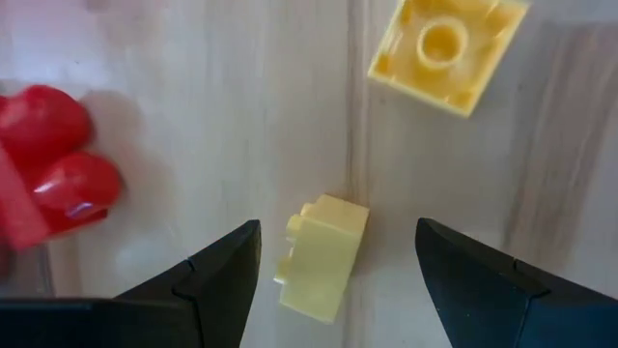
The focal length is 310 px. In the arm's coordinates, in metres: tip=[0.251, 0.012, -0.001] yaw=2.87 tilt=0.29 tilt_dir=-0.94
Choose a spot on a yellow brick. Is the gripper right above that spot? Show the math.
Yellow brick: at (326, 228)
Spot straight below the gripper: (340, 231)
Error right in the image ≈ -0.003 m
Error up in the image ≈ 0.004 m
Image right, in the arm's axes = (cos(yaw), sin(yaw)) = (cos(2.87), sin(2.87)) = (-0.963, 0.268)
Image up, in the arm's axes = (-sin(yaw), cos(yaw)) = (-0.268, -0.963)
Move = error right × image right + error up × image up = -0.003 × (-0.963, 0.268) + 0.004 × (-0.268, -0.963) = (0.002, -0.005) m
Target = tip + move = (0.251, 0.012) + (0.002, -0.005) = (0.253, 0.007) m
Length of the move = √(0.002² + (-0.005)²) = 0.005 m
Lined up (within 0.02 m)? 0.005 < 0.02, so yes
